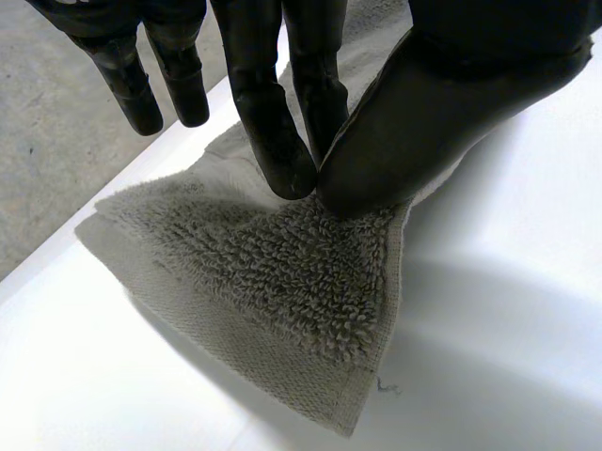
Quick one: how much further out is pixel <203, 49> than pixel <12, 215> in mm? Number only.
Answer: 127
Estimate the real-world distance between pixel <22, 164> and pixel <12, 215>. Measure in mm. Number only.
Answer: 73
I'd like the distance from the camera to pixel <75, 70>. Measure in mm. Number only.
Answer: 532
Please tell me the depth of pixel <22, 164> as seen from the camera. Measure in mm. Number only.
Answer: 511
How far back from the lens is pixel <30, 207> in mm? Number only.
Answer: 524
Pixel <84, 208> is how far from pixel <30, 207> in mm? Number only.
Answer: 67
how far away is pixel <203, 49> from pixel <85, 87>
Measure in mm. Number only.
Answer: 208
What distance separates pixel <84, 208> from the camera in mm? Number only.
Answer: 559
